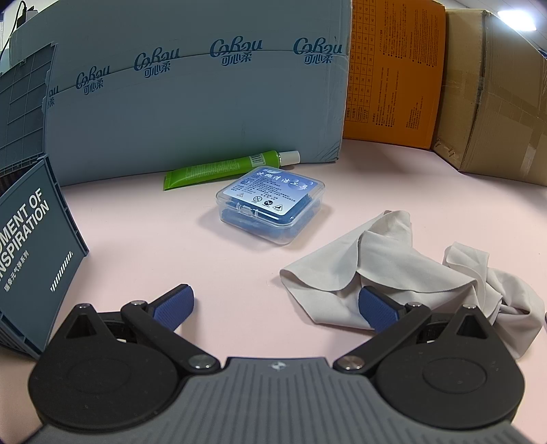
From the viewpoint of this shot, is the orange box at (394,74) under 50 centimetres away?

yes

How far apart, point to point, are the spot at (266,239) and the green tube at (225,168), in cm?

11.5 centimetres

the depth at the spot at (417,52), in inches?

11.5 inches

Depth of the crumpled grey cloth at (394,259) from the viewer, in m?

0.145 metres

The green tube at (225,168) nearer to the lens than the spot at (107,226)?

no

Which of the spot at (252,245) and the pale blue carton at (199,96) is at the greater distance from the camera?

the pale blue carton at (199,96)

